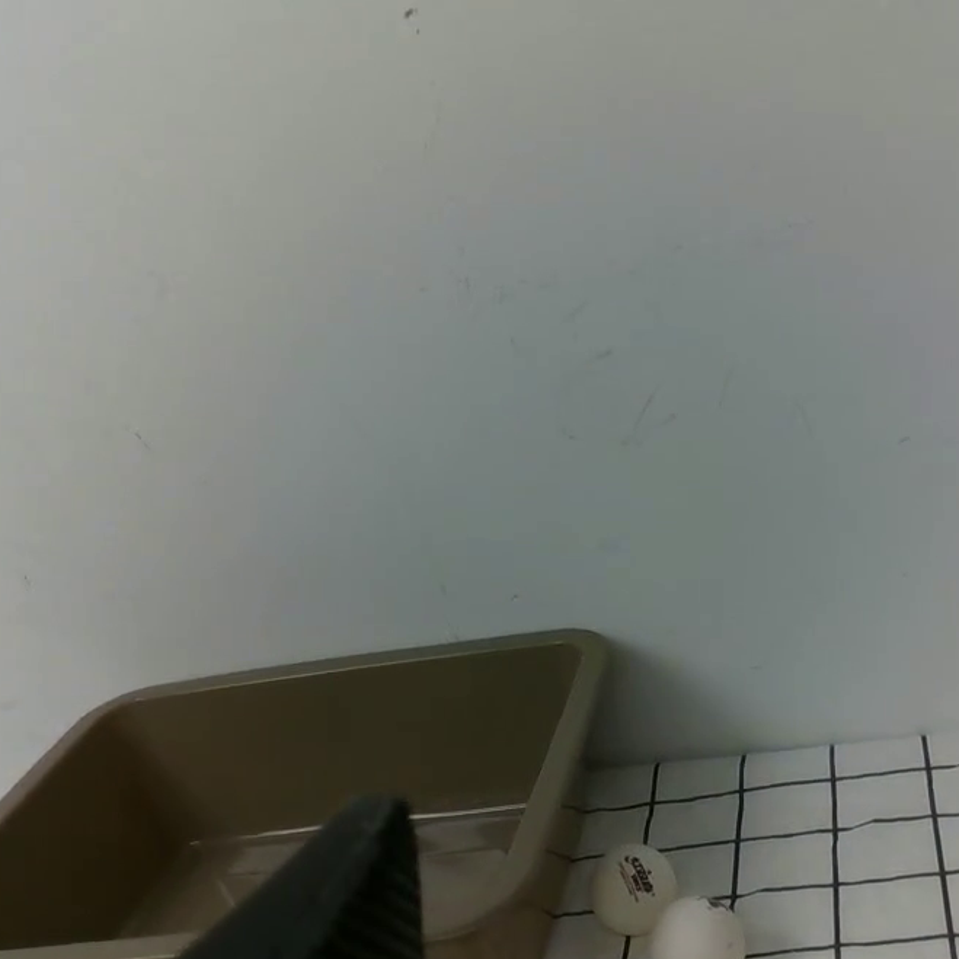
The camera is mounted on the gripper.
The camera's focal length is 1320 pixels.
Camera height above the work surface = 39.4 cm
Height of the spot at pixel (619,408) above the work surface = 20.1 cm
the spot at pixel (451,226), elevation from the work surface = 30.2 cm
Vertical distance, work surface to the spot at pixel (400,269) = 28.8 cm
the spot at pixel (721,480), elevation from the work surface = 15.6 cm
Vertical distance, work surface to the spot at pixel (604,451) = 18.1 cm
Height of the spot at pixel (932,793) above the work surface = 0.0 cm
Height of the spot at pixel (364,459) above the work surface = 19.9 cm
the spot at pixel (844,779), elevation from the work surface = 0.0 cm
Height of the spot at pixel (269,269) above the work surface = 30.1 cm
